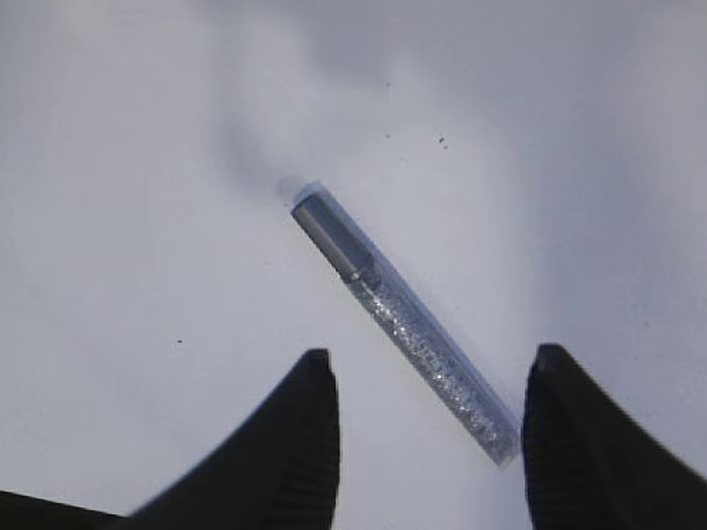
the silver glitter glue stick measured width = 1.9 cm
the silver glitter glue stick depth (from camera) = 25.2 cm
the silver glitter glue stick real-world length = 13.8 cm
